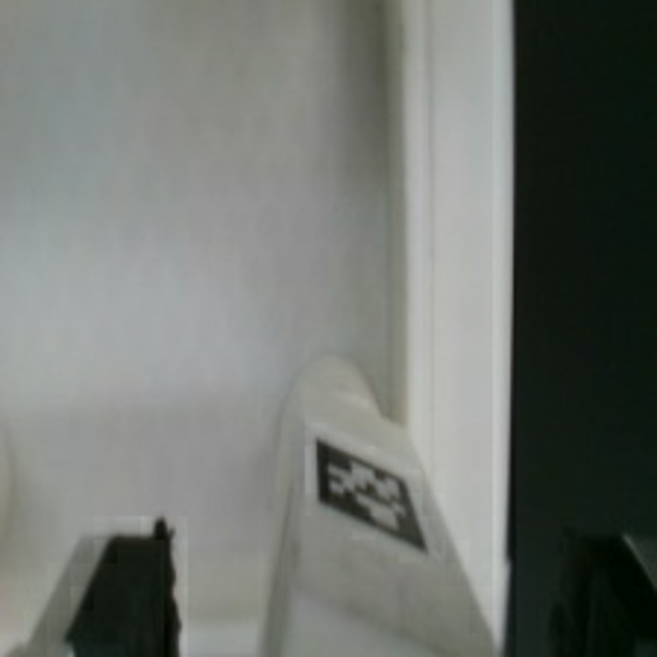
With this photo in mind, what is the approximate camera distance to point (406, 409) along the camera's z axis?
121mm

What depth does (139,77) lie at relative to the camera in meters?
0.132

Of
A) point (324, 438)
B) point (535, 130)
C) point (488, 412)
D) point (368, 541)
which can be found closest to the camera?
point (368, 541)

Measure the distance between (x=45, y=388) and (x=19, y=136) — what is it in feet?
0.137

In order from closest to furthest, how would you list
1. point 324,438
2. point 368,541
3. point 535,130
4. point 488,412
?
1. point 368,541
2. point 324,438
3. point 488,412
4. point 535,130

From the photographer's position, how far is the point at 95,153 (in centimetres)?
13.4

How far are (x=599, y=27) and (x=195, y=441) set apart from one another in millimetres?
142

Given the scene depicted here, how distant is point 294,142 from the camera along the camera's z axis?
136 mm

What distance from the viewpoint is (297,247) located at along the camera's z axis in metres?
0.139

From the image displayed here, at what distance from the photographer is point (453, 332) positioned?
0.386 ft

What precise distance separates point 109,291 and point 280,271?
0.050 m

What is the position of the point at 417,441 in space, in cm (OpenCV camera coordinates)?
(2.2, 1.7, 12.1)

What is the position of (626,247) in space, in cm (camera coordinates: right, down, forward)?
(9.3, -1.3, 14.7)

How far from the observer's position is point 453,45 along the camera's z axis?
0.362ft

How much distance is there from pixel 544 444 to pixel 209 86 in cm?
12.2

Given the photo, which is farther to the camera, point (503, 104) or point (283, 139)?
point (283, 139)

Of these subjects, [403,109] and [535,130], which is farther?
[535,130]

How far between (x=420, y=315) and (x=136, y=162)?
0.085m

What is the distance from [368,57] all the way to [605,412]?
0.101 metres

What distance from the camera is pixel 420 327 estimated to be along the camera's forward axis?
0.386 ft

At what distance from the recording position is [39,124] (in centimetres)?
13.2

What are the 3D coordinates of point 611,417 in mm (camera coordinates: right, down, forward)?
(91, 17, 153)

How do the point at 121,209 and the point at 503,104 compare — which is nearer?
the point at 503,104
